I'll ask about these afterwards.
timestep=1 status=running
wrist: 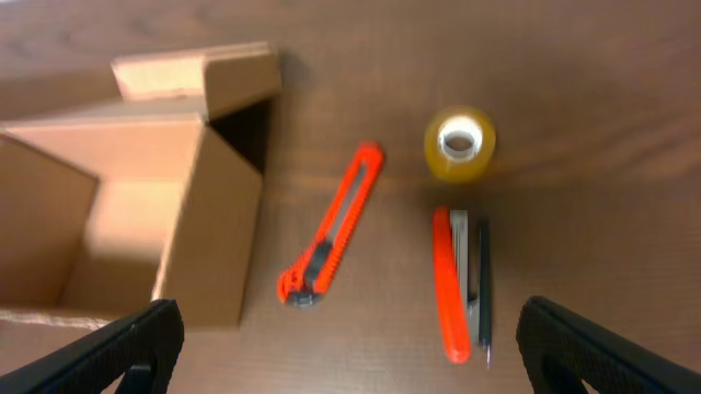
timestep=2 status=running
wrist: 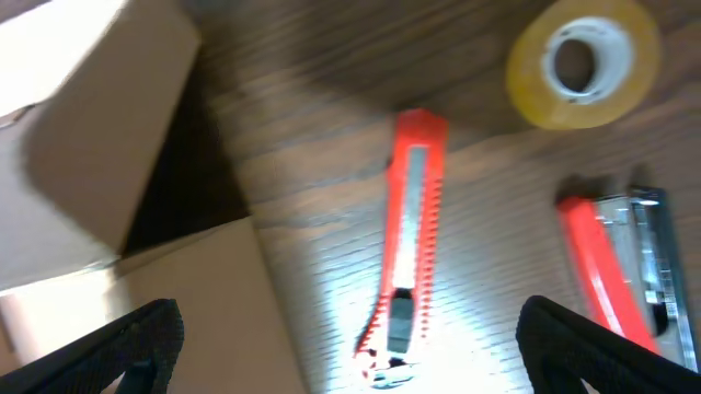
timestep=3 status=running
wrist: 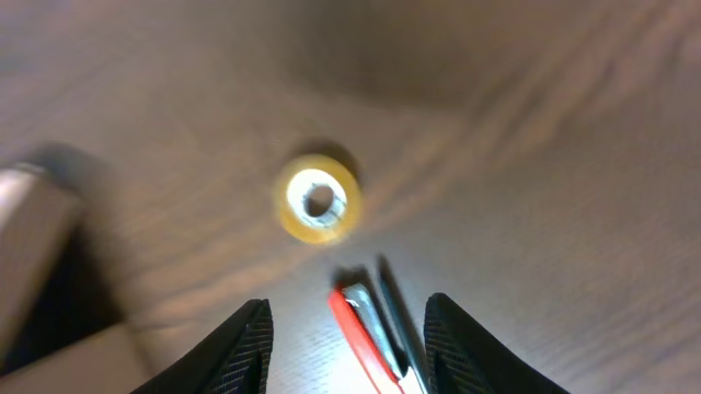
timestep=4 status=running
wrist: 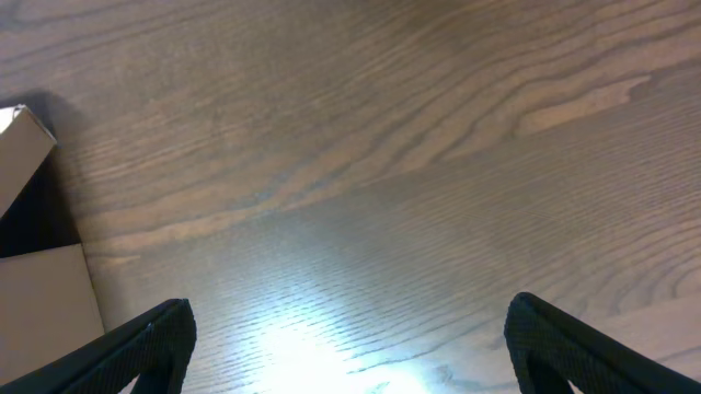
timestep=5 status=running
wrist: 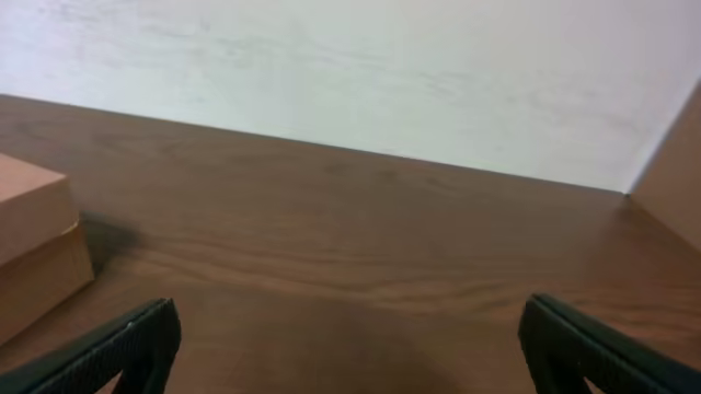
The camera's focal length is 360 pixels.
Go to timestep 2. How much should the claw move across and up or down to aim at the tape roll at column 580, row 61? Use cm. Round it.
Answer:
Right: 11cm, then up: 6cm
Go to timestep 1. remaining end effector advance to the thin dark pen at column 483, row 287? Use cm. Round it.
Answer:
13cm
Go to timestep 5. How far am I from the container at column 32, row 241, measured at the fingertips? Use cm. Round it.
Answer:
25cm
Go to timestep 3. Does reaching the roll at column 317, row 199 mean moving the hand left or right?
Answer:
Left
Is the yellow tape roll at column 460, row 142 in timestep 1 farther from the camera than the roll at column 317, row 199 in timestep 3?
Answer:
Yep
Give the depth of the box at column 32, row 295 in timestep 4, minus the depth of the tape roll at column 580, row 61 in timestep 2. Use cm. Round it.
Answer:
11cm
